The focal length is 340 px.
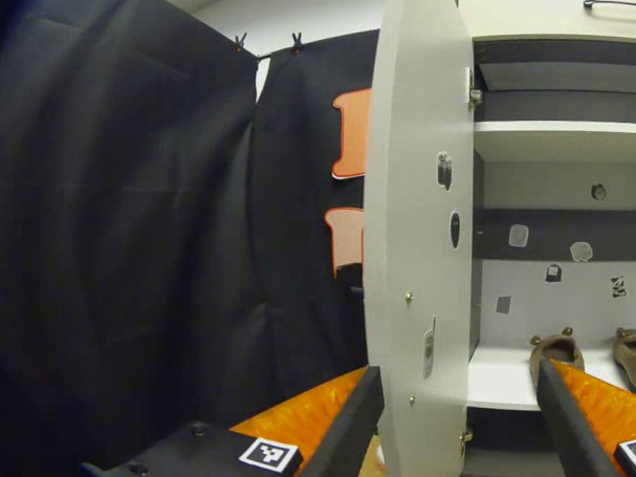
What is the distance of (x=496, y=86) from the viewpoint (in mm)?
590

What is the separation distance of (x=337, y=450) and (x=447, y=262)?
0.844 feet

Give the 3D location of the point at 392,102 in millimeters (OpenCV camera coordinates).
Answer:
(40, -95, 187)

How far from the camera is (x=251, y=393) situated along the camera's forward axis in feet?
3.10

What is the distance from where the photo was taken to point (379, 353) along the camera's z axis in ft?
0.65

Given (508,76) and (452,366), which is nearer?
(452,366)

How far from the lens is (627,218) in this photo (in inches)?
18.90

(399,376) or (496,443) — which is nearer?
(399,376)

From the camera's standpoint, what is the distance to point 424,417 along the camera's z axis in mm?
256

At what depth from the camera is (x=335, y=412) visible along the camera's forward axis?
0.391 ft

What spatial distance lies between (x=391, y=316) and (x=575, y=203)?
62.2 cm

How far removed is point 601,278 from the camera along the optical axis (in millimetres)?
524

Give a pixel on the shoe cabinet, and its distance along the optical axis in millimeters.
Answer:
(615,144), 354 millimeters

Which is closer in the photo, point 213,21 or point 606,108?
point 606,108

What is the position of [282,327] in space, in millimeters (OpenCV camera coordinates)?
(-132, 317, 1051)

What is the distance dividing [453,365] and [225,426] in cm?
87.4

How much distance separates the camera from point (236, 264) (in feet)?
3.38

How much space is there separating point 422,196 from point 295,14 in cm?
142.8
